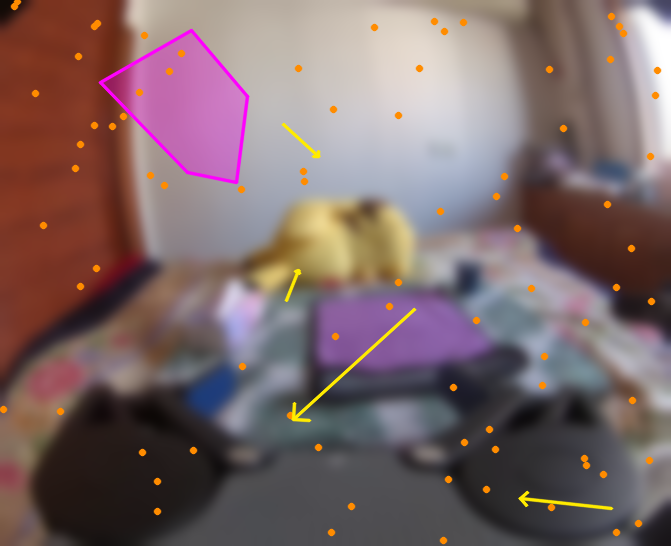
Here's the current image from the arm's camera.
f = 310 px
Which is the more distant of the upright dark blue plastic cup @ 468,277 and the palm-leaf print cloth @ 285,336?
upright dark blue plastic cup
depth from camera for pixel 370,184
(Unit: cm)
176.0
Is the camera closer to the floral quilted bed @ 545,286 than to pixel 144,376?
no
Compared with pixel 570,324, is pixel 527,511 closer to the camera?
yes
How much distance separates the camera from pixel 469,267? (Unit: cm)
64.5
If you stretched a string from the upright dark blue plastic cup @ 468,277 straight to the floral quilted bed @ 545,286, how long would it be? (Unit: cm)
29.8
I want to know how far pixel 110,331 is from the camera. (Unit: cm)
52.5
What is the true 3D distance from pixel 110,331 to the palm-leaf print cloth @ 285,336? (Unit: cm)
38.8
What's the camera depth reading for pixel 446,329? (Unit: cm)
51.6
